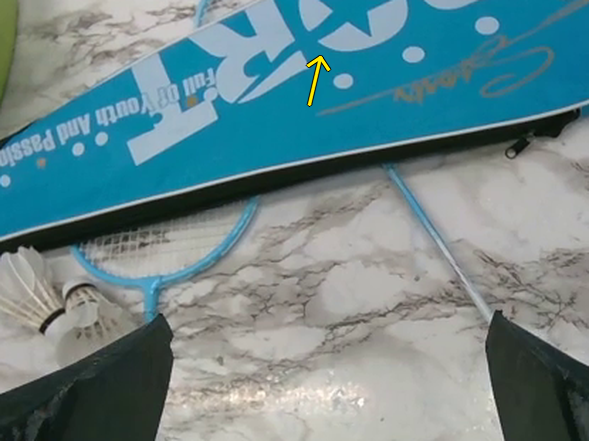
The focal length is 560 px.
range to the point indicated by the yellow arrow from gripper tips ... 377 mm
